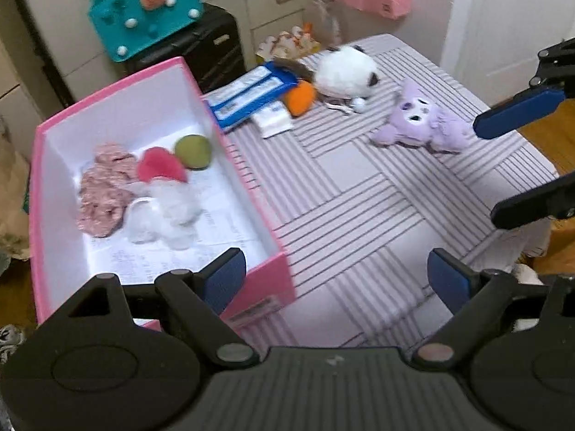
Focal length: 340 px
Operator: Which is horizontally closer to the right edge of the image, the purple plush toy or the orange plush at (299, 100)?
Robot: The purple plush toy
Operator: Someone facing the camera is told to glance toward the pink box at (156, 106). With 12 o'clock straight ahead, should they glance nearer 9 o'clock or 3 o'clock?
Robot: 3 o'clock
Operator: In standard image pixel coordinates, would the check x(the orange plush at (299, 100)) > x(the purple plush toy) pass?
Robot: No
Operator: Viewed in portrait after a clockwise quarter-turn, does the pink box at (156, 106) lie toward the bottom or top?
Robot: Top
